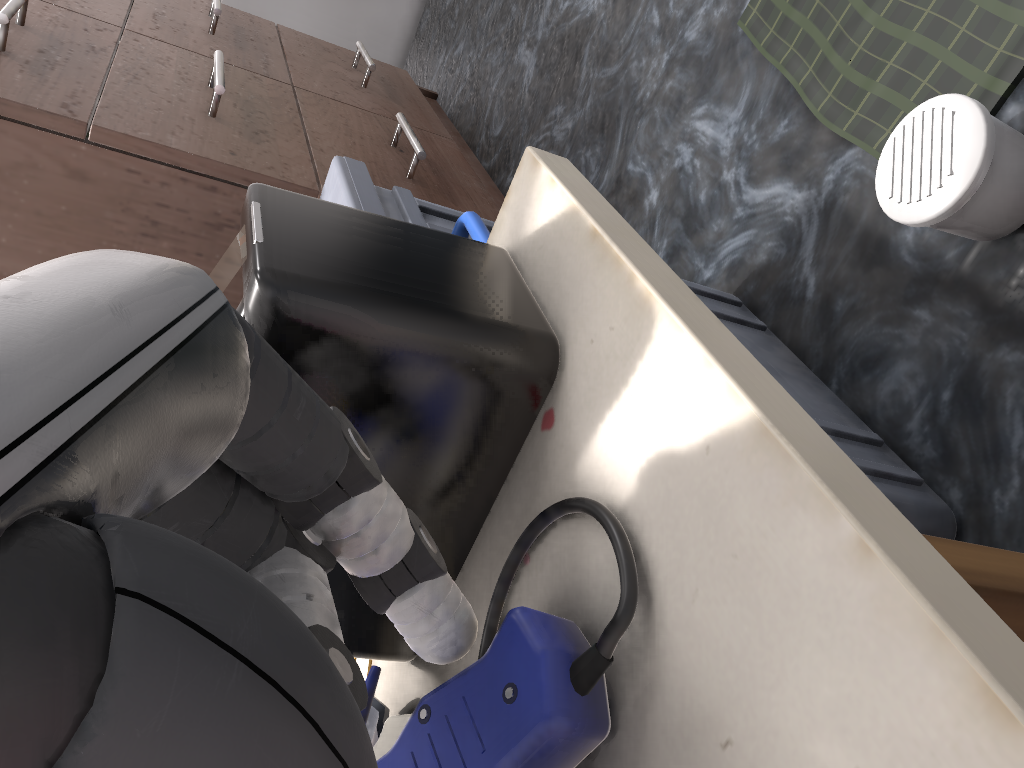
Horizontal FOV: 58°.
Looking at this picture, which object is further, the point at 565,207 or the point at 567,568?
the point at 565,207

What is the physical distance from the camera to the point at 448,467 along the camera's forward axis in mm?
290

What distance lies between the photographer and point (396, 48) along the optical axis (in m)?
2.129

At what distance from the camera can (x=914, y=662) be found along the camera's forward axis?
0.493 feet

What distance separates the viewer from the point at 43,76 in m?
0.984

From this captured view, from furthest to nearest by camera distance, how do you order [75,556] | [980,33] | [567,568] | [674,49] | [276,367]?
1. [674,49]
2. [980,33]
3. [567,568]
4. [276,367]
5. [75,556]

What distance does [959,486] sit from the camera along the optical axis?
61.2 cm

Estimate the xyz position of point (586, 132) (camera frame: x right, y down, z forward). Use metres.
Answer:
(0.098, -0.329, 1.221)

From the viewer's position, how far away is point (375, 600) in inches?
9.32

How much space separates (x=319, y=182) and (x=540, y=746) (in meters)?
0.921

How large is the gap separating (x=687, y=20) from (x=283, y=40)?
845mm

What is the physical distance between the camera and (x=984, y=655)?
0.470 feet

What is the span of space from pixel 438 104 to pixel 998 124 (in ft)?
4.554

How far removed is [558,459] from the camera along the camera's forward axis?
271 mm

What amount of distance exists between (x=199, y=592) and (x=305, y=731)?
20mm

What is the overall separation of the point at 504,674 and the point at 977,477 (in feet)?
1.601

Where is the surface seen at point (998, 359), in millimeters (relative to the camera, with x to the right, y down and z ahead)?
(316, -16, 605)

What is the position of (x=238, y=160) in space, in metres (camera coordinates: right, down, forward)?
(-0.293, -0.240, 0.999)

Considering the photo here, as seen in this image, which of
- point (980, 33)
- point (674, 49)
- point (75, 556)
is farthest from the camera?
point (674, 49)

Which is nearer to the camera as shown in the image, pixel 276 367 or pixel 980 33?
pixel 276 367

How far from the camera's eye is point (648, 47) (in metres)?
1.116

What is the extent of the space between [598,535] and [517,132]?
127.0 centimetres
